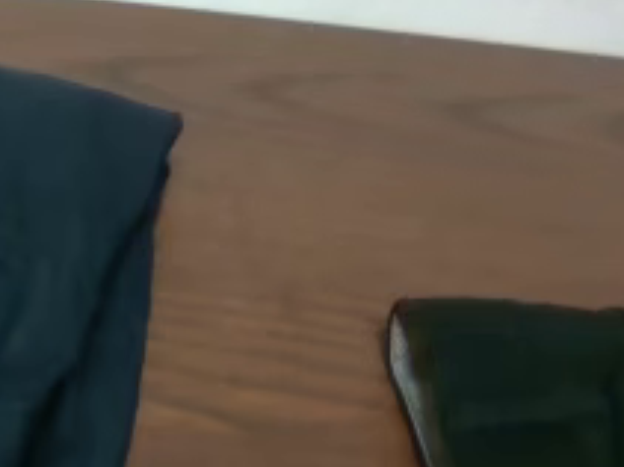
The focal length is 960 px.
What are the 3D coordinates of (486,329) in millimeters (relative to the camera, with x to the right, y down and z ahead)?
(64, 35, 373)

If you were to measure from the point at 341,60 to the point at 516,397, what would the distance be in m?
0.279

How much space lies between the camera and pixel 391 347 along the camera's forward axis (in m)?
0.365

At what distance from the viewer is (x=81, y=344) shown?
1.013 feet

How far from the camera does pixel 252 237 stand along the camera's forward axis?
1.353 ft

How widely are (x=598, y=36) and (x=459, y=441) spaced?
1.281 ft

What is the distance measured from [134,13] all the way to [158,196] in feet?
0.700

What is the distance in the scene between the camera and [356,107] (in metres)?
0.526

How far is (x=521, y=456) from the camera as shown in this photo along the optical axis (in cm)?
33.1

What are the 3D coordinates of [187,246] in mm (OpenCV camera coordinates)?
(-53, 5, 400)

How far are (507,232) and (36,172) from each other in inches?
8.52

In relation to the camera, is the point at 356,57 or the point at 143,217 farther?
the point at 356,57

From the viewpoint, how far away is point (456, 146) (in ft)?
1.674

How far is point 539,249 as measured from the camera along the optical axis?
0.445 meters

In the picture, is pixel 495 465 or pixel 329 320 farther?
pixel 329 320

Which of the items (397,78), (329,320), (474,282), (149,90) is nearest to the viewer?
(329,320)

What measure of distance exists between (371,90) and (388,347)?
0.711ft

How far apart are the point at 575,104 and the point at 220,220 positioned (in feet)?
0.849

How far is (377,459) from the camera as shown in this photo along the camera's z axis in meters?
0.325

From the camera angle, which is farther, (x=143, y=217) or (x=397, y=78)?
(x=397, y=78)

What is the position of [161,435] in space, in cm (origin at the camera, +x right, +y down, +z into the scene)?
(-5.0, 6.6, 31.5)

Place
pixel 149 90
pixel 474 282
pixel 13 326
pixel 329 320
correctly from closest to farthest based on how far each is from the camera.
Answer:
pixel 13 326, pixel 329 320, pixel 474 282, pixel 149 90

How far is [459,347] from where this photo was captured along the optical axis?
363 mm
